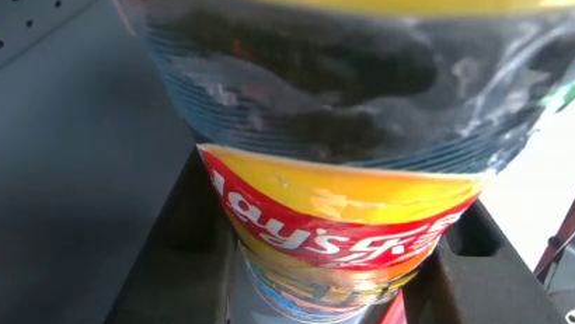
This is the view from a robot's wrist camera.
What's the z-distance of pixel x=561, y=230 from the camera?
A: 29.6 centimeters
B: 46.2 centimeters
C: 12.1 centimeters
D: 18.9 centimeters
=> B
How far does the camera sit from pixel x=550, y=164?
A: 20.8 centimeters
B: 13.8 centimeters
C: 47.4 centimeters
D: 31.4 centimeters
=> C
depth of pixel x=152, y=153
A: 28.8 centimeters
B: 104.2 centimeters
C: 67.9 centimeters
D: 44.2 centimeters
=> A
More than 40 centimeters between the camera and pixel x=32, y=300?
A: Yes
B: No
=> B
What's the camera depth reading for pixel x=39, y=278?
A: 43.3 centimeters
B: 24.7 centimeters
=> B
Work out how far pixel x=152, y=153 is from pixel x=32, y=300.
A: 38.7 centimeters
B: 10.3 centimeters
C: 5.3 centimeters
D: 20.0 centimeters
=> B
